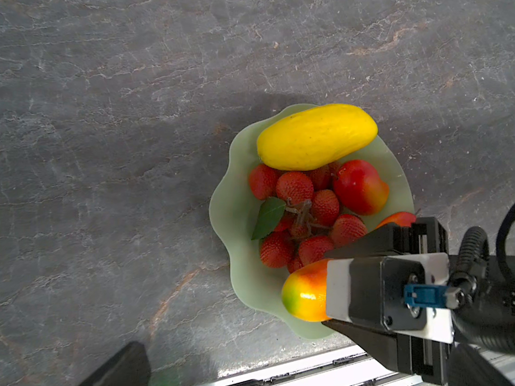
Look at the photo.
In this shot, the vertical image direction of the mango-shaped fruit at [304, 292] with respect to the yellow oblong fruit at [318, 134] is down.
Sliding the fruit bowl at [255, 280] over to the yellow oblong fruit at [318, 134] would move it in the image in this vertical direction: up.
